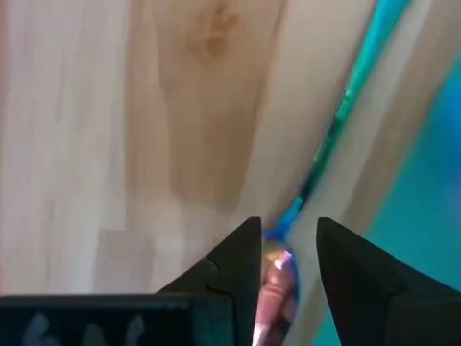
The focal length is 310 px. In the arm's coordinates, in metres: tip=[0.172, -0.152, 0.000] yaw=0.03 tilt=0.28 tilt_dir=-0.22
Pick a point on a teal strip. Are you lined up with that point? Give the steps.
Teal strip: pixel (279, 264)
Spot straight below the gripper: (281, 215)
Gap right in the picture ≈ -0.001 m
Gap up in the picture ≈ -0.024 m
Picture right, in the arm's axes = (cos(yaw), sin(yaw)) = (cos(0.03), sin(0.03)) = (1.000, 0.030)
Picture up, in the arm's axes = (-sin(yaw), cos(yaw)) = (-0.030, 1.000)
Move = gap right × picture right + gap up × picture up = -0.001 × (1.000, 0.030) + (-0.024) × (-0.030, 1.000) = (0.000, -0.024) m
Target = tip + move = (0.172, -0.152) + (0.000, -0.024) = (0.172, -0.176) m
Length of the move = √(0.000² + (-0.024)²) = 0.024 m
Lined up (within 0.02 m)? 0.024 ≥ 0.02, so no
